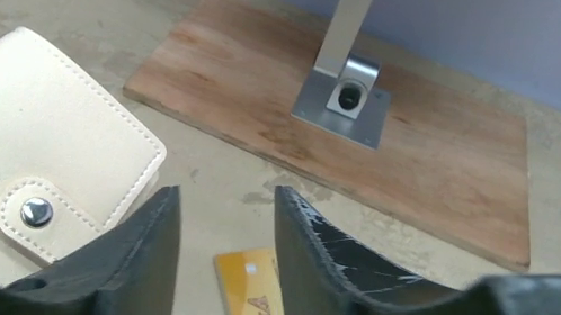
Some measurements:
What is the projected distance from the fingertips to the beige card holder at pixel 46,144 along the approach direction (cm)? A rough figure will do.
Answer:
3 centimeters
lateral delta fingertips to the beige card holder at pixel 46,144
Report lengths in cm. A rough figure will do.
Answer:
6 centimeters left
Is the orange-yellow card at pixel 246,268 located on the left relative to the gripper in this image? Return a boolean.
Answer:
false
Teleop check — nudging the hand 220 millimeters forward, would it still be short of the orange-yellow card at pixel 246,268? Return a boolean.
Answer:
false
